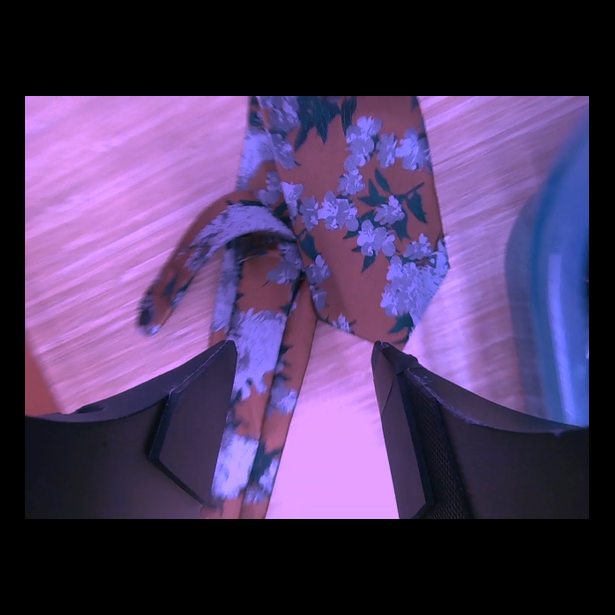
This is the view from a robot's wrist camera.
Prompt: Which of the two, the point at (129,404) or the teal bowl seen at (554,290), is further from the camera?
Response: The teal bowl seen at (554,290).

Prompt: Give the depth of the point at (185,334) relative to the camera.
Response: ~20.7cm.

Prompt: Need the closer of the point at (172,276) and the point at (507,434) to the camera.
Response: The point at (507,434).

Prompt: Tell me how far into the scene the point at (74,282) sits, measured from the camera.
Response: ~20.4cm.

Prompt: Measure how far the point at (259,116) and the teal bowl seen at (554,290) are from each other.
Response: ~15.4cm.

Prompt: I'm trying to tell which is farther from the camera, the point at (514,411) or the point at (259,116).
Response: The point at (259,116).

